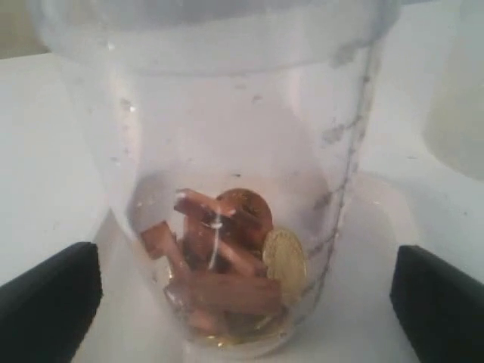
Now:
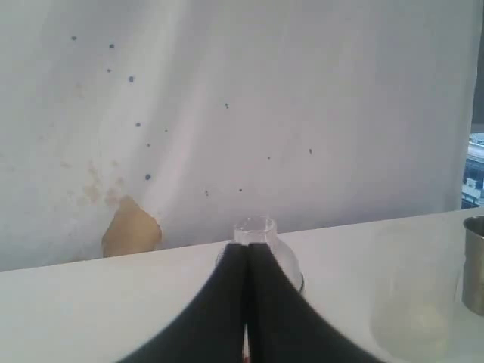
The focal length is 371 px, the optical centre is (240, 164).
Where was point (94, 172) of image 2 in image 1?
out of view
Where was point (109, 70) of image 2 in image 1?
out of view
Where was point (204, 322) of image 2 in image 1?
on the gripper
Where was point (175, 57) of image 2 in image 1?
out of view
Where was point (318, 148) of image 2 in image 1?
out of view
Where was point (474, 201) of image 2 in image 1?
out of view
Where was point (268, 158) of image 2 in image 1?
out of view
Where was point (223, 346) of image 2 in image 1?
on the gripper
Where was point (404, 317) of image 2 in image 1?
out of view
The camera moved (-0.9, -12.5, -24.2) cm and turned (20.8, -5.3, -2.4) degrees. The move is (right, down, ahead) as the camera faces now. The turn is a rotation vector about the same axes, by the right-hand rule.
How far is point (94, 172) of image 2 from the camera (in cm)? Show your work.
Same point in image 1: out of view, so can't triangulate
Estimated depth: about 70.2 cm
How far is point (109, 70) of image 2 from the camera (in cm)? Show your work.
Same point in image 1: out of view, so can't triangulate
Estimated depth: about 65.6 cm
